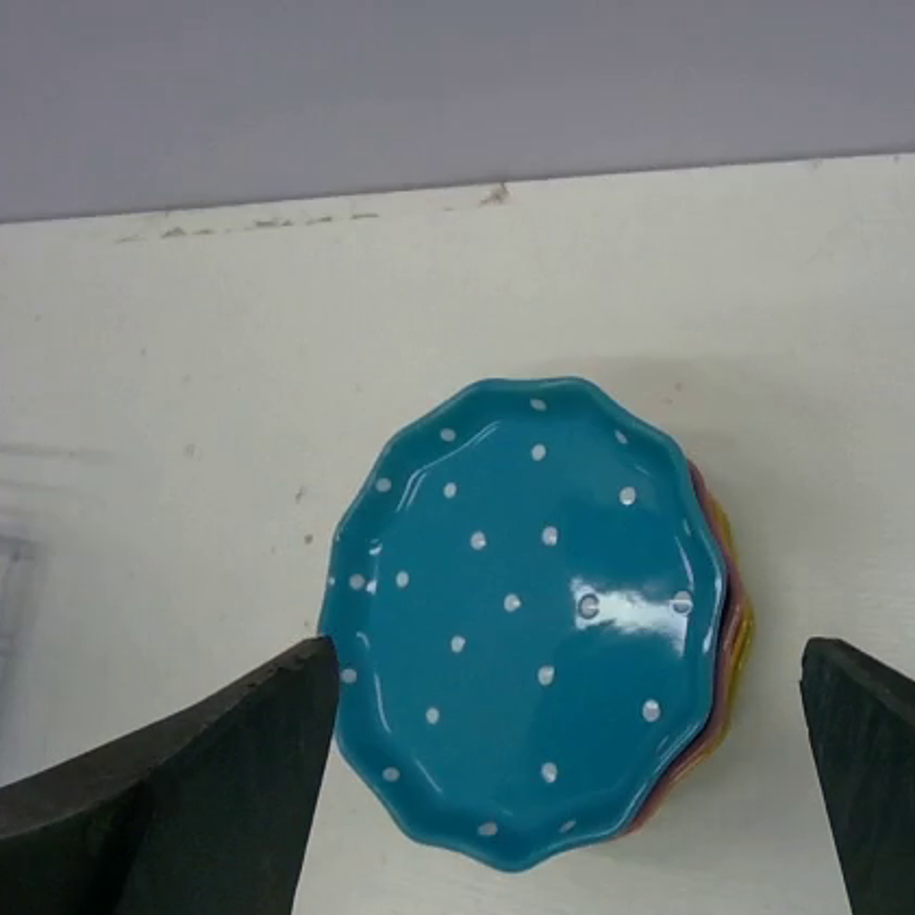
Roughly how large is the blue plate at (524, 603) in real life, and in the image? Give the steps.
Physical span ≈ 18.8 cm
Edges: (497, 866), (543, 382)
Span in pixels = √((543 − 497)² + (866 − 382)²) = 486 px
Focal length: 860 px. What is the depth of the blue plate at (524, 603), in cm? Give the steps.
Distance = focal length × physical span ÷ span in pixels = 860 × 18.8 ÷ 486 = 33.3 cm
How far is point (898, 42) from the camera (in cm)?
34.0
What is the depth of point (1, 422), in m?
0.579
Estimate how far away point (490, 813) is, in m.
0.341
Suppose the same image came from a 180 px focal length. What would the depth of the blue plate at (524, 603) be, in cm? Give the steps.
Distance = focal length × physical span ÷ span in pixels = 180 × 18.8 ÷ 486 = 7.0 cm
